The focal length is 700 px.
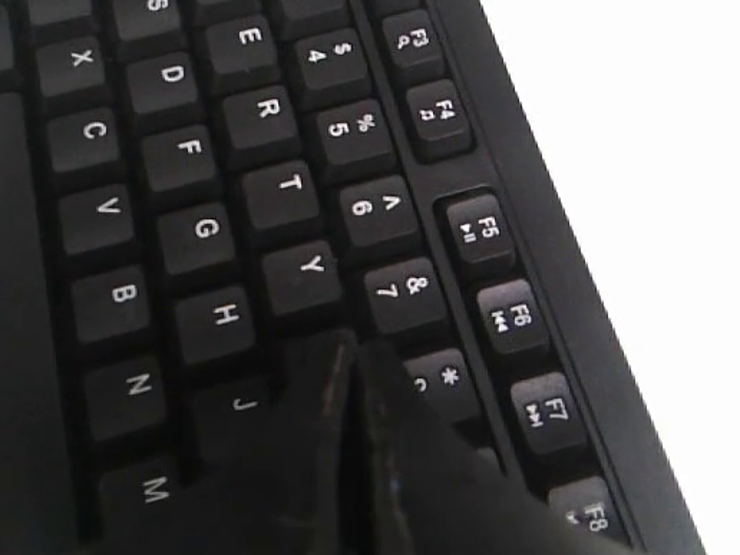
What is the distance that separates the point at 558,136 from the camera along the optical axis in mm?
179

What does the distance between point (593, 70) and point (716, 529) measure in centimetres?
11.1

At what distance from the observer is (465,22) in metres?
0.164

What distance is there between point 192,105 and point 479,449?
9.4 centimetres

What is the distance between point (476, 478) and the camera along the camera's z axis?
0.076m

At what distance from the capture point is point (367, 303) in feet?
0.466

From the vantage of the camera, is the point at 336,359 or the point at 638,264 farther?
the point at 638,264

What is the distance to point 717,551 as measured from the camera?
154 millimetres

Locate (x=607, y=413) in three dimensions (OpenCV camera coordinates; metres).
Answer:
(0.045, 0.026, 0.139)

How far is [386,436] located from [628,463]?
71 millimetres

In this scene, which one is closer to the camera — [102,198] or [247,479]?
[247,479]

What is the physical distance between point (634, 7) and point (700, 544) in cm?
13.4

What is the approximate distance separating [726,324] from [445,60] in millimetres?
88

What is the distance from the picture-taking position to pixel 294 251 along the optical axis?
0.476 feet

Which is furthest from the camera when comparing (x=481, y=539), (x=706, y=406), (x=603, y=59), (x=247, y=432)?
(x=603, y=59)

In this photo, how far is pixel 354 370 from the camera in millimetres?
104

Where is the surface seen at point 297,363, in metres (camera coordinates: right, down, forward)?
(-0.014, 0.017, 0.138)

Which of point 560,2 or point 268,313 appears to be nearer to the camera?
point 268,313

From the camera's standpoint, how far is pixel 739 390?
0.163 meters

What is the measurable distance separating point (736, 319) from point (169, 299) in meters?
0.127

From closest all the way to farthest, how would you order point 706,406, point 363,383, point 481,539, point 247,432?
point 481,539
point 363,383
point 247,432
point 706,406

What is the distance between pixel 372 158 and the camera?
15.1 centimetres

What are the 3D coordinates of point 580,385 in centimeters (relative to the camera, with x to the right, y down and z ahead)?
(4.0, 2.1, 14.0)
